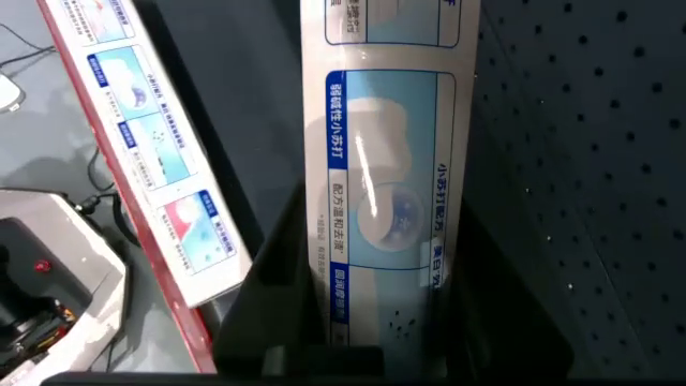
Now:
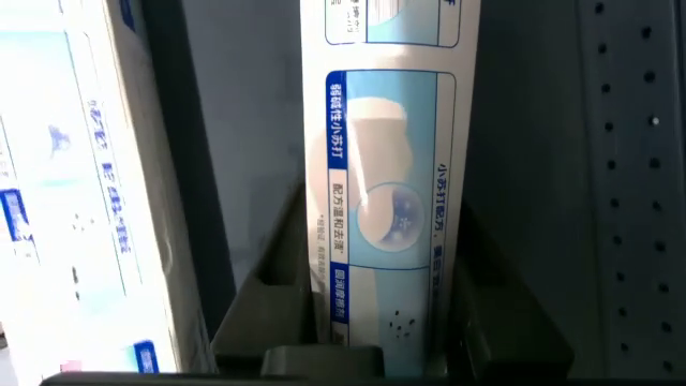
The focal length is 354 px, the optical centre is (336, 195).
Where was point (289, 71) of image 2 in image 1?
[247, 64]
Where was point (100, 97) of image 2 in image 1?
[152, 74]
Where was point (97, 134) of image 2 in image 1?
[155, 92]
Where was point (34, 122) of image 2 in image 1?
[125, 90]
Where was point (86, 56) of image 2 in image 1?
[141, 55]
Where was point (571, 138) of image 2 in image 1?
hidden
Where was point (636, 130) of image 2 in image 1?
[479, 47]
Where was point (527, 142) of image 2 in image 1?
hidden
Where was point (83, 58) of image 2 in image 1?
[140, 57]
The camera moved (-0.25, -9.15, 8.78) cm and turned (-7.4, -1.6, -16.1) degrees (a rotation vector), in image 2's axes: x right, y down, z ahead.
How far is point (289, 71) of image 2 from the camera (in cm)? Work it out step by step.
Match in image 1: (247, 64)
Lens distortion: small
Without the rotation = (247, 64) rotated by (7.4, 1.6, 16.1) degrees = (301, -9)
Disparity in y = -9 - 71 = -80 px
Pixels from centre = -9 - 195 = -204 px
Depth = (focal length × move down - pixels from centre × move ahead) / disparity = (354 × (-9.15) - (-204) × 8.78) / (-80) = (-3239.1 - (-1791.12)) / (-80) = -1447.98 / (-80) = 18.1 cm
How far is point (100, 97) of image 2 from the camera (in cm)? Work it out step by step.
Match in image 1: (152, 74)
Lens distortion: small
Without the rotation = (152, 74) rotated by (7.4, 1.6, 16.1) degrees = (202, -26)
Disparity in y = -26 - 97 = -123 px
Pixels from centre = -26 - 195 = -221 px
Depth = (focal length × move down - pixels from centre × move ahead) / disparity = (354 × (-9.15) - (-221) × 8.78) / (-123) = (-3239.1 - (-1940.38)) / (-123) = -1298.72 / (-123) = 10.6 cm
